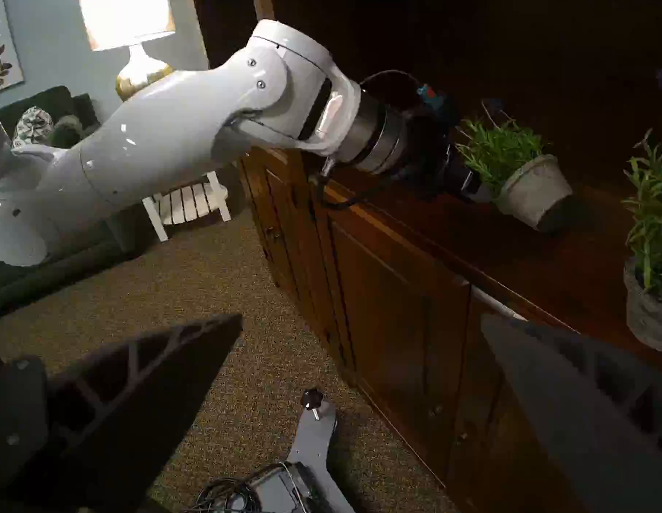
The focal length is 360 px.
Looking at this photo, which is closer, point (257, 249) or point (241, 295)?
point (241, 295)

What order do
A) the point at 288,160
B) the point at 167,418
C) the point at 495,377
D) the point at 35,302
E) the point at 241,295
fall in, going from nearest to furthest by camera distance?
the point at 167,418
the point at 495,377
the point at 288,160
the point at 241,295
the point at 35,302

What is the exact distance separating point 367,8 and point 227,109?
1.659ft

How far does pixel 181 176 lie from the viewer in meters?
0.314

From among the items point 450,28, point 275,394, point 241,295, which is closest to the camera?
point 450,28

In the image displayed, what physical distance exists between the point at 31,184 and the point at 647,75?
2.289 feet

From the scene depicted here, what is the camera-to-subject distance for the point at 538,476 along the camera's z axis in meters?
0.431

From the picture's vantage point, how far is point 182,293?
167.7cm

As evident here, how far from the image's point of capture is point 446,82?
0.653 metres

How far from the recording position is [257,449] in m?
1.045

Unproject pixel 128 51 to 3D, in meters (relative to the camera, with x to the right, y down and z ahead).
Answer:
(-1.413, -1.379, 2.203)

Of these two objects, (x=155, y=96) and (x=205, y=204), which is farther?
(x=205, y=204)

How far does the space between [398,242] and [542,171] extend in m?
0.208

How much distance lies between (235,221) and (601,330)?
79.38 inches

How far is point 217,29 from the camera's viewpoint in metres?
0.987

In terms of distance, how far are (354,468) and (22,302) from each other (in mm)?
1960

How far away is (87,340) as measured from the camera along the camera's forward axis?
1518 millimetres

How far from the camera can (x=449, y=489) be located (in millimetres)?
745

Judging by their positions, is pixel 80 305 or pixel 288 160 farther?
pixel 80 305

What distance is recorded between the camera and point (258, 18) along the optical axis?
575mm

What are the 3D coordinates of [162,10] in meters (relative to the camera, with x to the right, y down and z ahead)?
(-0.850, -1.191, 1.548)

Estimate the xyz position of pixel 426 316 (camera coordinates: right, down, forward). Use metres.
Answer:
(0.137, 0.090, 0.513)

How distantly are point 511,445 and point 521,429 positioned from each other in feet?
0.185
